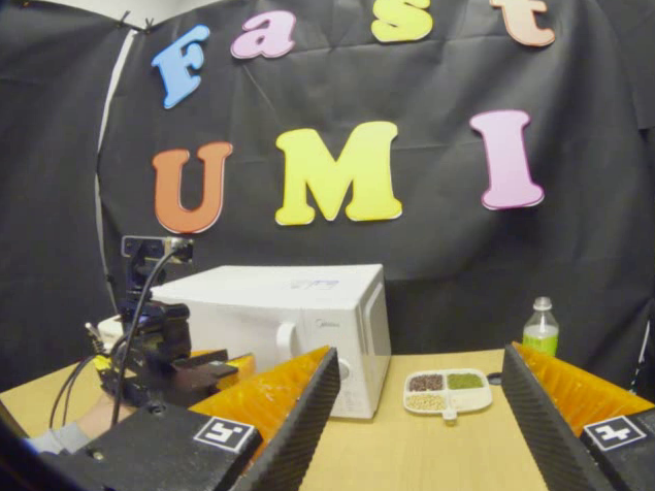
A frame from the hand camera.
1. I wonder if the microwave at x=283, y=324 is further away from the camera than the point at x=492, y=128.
No.
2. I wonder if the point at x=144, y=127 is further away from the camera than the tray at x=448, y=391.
Yes.
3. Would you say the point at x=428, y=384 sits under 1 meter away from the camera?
Yes.
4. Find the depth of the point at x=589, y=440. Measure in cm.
I'd estimate 5 centimeters.
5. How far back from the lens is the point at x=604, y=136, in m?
The point at x=604, y=136 sits about 0.63 meters away.
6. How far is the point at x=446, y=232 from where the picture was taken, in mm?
Roughly 817 millimeters from the viewpoint.
